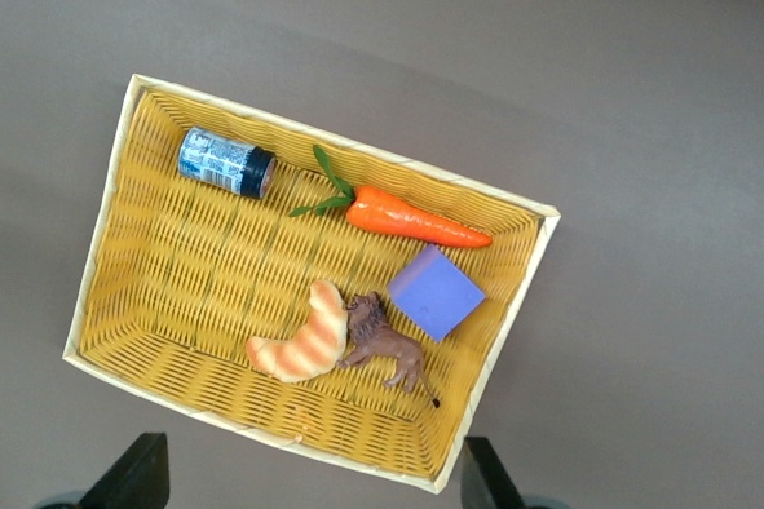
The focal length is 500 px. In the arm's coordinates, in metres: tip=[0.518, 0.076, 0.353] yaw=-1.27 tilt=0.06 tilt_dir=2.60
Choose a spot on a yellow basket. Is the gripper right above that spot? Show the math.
Yellow basket: at (197, 266)
Where the gripper would land: (354, 271)
Gap right in the image: about -0.162 m
Gap up in the image: about 0.005 m
Image right, in the arm's axes = (cos(yaw), sin(yaw)) = (cos(-1.27), sin(-1.27)) = (0.296, -0.955)
Image up, in the arm's axes = (-sin(yaw), cos(yaw)) = (0.955, 0.296)
Move = gap right * image right + gap up * image up = -0.162 * (0.296, -0.955) + 0.005 * (0.955, 0.296) = (-0.043, 0.156) m
New position = tip + move = (0.518, 0.076) + (-0.043, 0.156) = (0.475, 0.232) m
Distance to move = sqrt((-0.043)^2 + 0.156^2) = 0.162 m
Lined up (within 0.02 m)? 0.162 >= 0.02, so no
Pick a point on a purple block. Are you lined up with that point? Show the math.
Purple block: at (432, 290)
Where the gripper would land: (354, 271)
Gap right in the image: about 0.072 m
Gap up in the image: about -0.007 m
Image right, in the arm's axes = (cos(yaw), sin(yaw)) = (cos(-1.27), sin(-1.27)) = (0.296, -0.955)
Image up, in the arm's axes = (-sin(yaw), cos(yaw)) = (0.955, 0.296)
Move = gap right * image right + gap up * image up = 0.072 * (0.296, -0.955) + (-0.007) * (0.955, 0.296) = (0.015, -0.071) m
New position = tip + move = (0.518, 0.076) + (0.015, -0.071) = (0.533, 0.005) m
Distance to move = sqrt(0.015^2 + (-0.071)^2) = 0.073 m
Lined up (within 0.02 m)? 0.073 >= 0.02, so no
